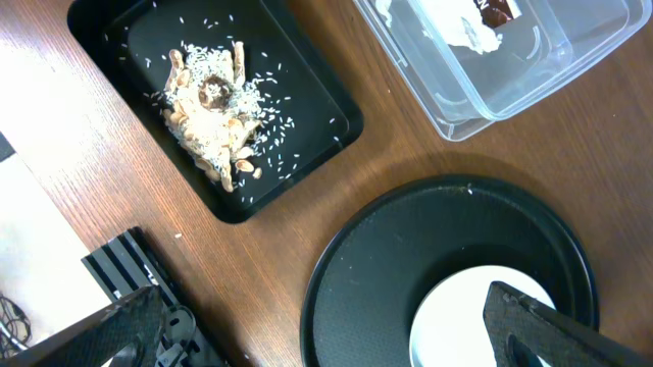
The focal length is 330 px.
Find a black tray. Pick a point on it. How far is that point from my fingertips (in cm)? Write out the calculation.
Where the fingertips would meet: pixel (324, 301), depth: about 9.5 cm
Black tray: pixel (452, 223), depth: about 40.1 cm
Forward = object depth - fingertip depth = 40.1 - 9.5 = 30.6 cm
Right of the fingertips: about 15.2 cm
Down from the fingertips: about 1.4 cm
Distance = sqrt(forward^2 + right^2 + down^2) = sqrt(30.6^2 + 15.2^2 + 1.4^2) = 34.2 cm
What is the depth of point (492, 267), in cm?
40.1
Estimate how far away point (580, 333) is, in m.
0.064
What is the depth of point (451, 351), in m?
0.411
